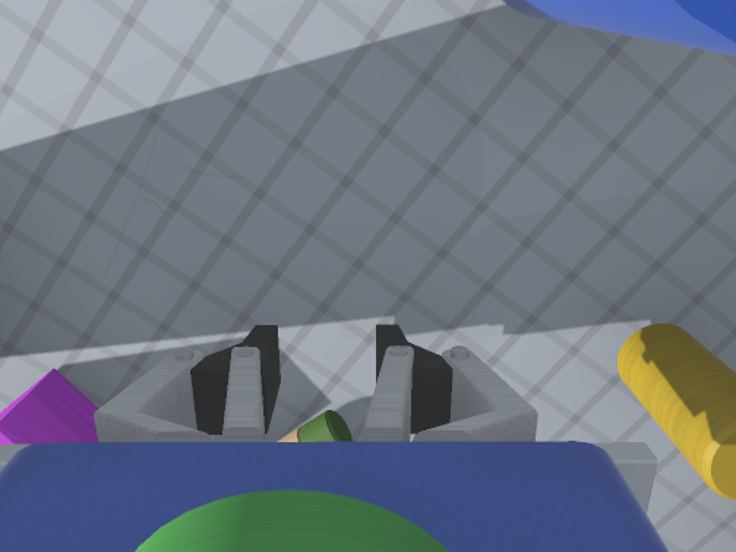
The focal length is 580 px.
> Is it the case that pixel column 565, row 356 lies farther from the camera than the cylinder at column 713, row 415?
Yes.
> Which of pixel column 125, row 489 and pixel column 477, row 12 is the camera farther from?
Pixel column 477, row 12.
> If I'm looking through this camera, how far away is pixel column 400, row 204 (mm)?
About 168 millimeters.
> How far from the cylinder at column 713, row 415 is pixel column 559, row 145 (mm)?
About 79 millimeters.
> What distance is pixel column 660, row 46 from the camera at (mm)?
About 153 millimeters.
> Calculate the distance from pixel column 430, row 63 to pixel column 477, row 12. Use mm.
About 18 millimeters.
